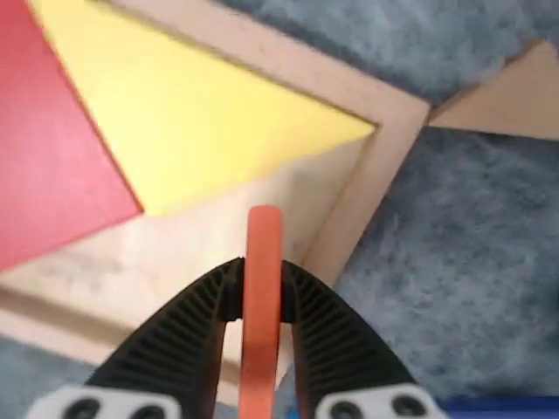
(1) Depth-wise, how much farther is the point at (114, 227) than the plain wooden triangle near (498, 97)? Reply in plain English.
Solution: Close to 2.6 centimetres.
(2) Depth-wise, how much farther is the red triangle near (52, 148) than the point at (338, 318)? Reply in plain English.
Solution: Close to 2.2 centimetres.
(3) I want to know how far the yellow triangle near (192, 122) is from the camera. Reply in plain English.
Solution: Around 11.5 centimetres.
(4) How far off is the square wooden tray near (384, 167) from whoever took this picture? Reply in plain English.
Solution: About 11.3 centimetres from the camera.
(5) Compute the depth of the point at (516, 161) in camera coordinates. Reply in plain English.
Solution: Close to 11.9 centimetres.
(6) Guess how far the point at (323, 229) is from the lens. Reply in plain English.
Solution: 12.3 centimetres.
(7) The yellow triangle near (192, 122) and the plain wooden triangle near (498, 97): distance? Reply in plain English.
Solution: Just about 8.3 centimetres.
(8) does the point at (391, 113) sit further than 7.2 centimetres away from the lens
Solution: Yes.
